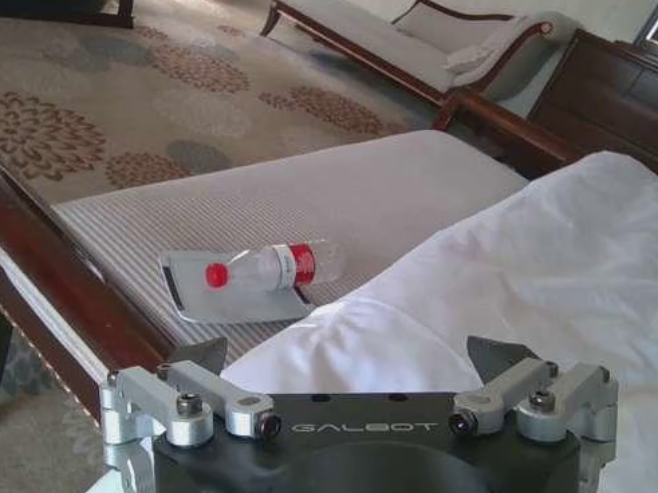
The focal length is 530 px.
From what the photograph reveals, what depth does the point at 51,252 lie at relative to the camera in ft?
1.549

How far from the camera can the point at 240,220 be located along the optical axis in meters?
0.885

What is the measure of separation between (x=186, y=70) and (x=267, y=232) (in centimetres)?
202.5

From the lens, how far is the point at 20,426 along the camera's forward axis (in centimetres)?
93.8

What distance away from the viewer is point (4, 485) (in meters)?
0.855

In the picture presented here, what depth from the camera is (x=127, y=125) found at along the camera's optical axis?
1.952 meters

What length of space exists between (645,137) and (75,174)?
2744 mm

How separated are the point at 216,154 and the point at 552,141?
1.197 meters

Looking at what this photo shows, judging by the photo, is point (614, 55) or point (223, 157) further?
point (614, 55)

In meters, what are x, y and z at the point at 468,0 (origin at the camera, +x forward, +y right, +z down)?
(3.552, 0.951, -1.681)

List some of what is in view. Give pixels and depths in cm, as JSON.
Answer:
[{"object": "plastic bottle", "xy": [271, 267], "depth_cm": 72.2}, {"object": "dark wooden rail", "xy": [38, 252], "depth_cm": 46.9}]

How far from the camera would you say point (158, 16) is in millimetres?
3161

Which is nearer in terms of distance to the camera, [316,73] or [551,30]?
[551,30]

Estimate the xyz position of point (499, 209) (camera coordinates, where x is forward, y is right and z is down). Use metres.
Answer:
(0.824, 0.264, -0.058)

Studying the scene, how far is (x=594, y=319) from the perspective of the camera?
648 millimetres

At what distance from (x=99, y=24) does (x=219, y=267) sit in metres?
2.546

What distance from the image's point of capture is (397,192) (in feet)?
4.004

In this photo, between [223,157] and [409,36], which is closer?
[223,157]
